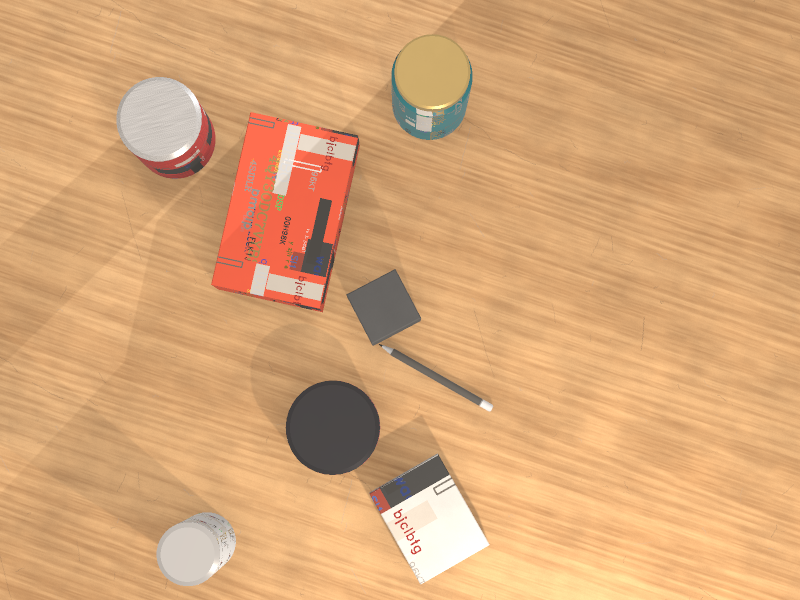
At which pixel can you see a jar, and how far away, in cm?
[430, 86], 131.5 cm

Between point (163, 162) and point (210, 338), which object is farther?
point (210, 338)

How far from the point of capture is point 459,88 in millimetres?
1315

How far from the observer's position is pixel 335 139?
4.584 ft

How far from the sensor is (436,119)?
1.349 m

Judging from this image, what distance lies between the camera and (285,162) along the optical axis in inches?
54.95

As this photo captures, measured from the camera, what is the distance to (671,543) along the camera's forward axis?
142.9 cm

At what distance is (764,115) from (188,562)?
0.668 meters

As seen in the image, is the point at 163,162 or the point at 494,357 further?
the point at 494,357

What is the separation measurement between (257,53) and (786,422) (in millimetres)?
599

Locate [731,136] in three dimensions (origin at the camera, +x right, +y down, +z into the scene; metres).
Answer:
(0.310, -0.153, 1.456)

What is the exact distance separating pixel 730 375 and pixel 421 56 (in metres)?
0.417

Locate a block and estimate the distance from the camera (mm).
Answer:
[384, 307], 1394 mm

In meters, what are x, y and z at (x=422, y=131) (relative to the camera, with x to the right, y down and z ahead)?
(0.020, -0.152, 1.409)

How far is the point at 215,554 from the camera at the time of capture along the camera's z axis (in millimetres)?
1296

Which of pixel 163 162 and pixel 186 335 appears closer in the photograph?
pixel 163 162

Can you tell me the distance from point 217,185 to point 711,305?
0.472 meters

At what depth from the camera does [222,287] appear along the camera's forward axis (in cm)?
139.3

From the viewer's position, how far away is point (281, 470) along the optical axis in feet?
4.704
